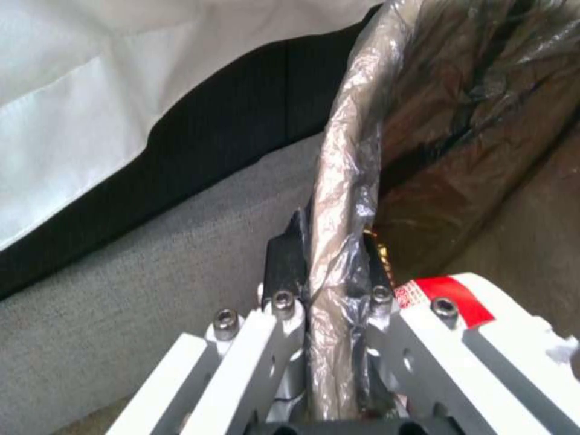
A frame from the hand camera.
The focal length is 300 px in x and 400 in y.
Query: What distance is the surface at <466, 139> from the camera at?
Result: Looks like 18.6 cm.
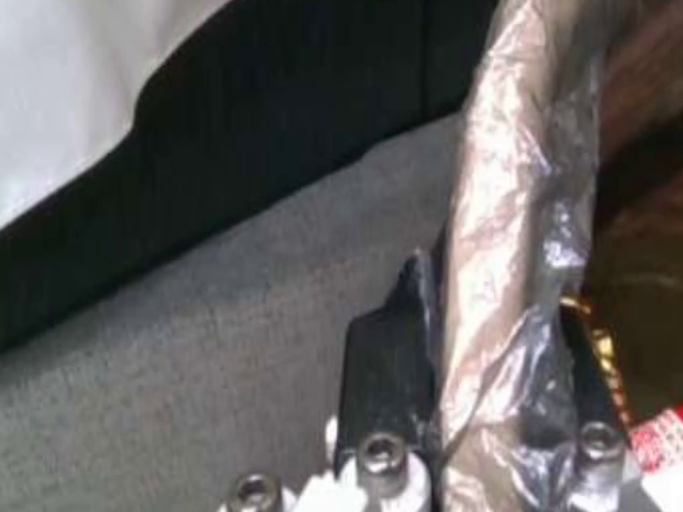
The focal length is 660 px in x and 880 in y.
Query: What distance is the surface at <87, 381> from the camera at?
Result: Looks like 24.4 cm.
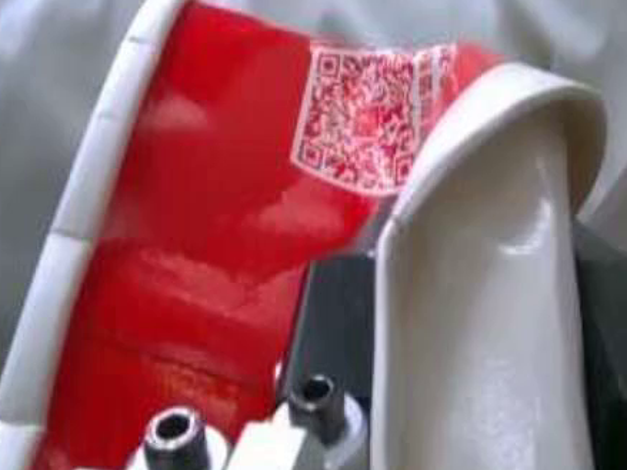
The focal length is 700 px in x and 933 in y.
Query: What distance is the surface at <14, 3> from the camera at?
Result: Looks like 38.3 cm.
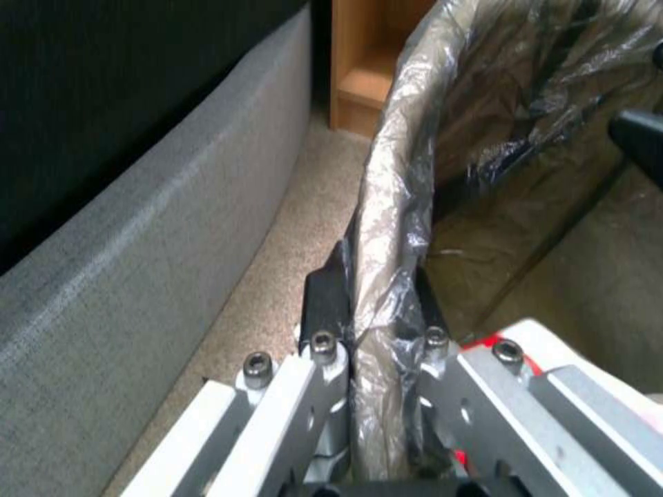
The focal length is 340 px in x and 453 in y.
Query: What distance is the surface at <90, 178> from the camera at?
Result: Looks like 29.9 cm.
